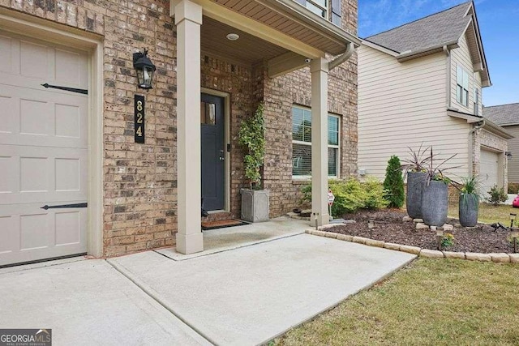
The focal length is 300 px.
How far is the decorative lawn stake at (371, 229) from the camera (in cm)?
480.9
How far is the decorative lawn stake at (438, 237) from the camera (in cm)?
364.3
